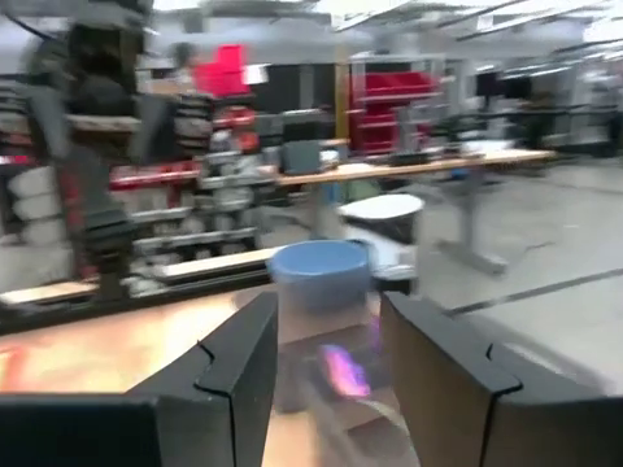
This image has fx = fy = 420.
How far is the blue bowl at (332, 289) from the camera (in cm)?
57.9
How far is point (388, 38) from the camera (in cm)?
514.7
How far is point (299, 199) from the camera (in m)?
4.978
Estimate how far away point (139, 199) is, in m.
2.194
